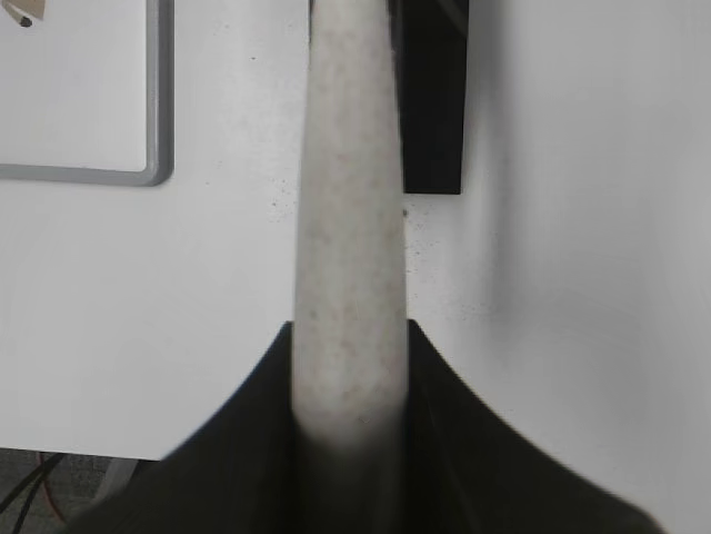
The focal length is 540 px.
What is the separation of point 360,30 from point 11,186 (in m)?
0.289

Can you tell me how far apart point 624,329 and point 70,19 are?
329 millimetres

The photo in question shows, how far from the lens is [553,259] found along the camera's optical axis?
28.3 cm

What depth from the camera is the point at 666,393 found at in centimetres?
28.8

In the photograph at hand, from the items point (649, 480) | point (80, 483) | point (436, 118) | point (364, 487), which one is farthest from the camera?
point (80, 483)

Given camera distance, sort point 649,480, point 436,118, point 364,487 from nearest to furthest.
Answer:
point 364,487, point 436,118, point 649,480

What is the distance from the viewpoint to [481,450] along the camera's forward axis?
0.071m

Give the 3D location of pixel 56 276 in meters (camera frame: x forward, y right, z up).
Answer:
(0.312, -0.171, -0.017)

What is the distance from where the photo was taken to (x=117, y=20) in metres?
0.282

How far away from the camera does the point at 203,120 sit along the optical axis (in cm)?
29.0

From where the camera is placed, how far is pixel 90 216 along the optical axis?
11.98 inches

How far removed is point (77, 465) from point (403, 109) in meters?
1.275

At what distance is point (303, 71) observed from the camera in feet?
0.922

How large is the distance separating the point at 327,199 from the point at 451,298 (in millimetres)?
214

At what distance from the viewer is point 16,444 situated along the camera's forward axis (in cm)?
33.2

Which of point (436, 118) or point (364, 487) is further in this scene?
point (436, 118)

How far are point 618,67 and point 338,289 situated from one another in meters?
0.240

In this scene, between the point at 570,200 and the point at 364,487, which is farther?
the point at 570,200

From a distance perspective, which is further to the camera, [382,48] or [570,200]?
[570,200]

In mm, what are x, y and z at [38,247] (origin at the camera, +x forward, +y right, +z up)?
(310, -180, -1)

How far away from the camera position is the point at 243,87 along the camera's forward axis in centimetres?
28.5

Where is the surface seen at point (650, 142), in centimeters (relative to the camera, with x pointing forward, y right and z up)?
(26.9, 14.3, 5.1)

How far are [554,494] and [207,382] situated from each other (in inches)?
10.95
